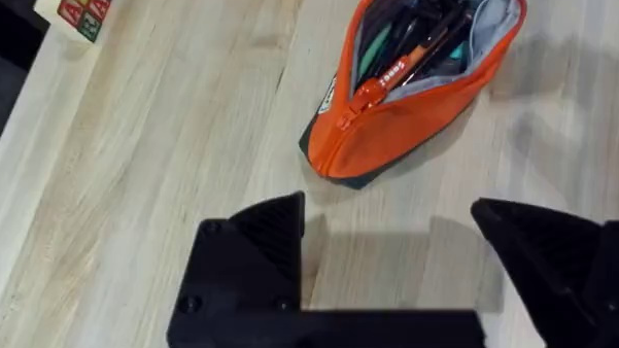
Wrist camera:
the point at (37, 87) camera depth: 45.0 cm
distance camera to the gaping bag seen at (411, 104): 29.3 cm
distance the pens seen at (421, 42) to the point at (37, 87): 44.3 cm
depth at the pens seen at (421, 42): 34.6 cm
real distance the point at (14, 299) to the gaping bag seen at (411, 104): 43.6 cm
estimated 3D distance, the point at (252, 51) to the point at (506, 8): 24.8 cm
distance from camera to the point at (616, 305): 13.5 cm
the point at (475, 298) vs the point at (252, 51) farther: The point at (252, 51)
